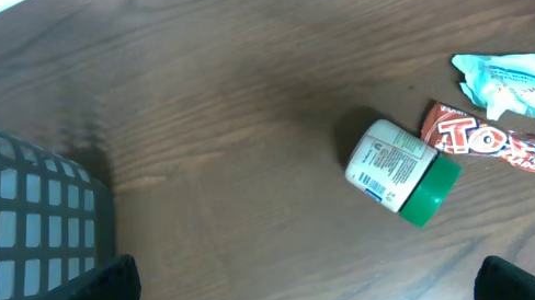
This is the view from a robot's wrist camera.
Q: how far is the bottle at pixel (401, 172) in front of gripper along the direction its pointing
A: 18 cm from the fingertips.
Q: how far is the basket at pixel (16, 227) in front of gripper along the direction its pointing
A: 14 cm from the fingertips.
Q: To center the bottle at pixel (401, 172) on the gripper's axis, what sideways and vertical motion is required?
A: The alignment correction needed for the bottle at pixel (401, 172) in the gripper frame is 8 cm right and 7 cm down.
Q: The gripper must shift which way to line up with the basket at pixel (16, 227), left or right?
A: Left!
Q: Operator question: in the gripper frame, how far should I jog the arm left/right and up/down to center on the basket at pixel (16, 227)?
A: The in-plane displacement from the gripper axis to the basket at pixel (16, 227) amounts to 22 cm left and 10 cm down.
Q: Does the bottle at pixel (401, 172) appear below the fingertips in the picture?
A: No.
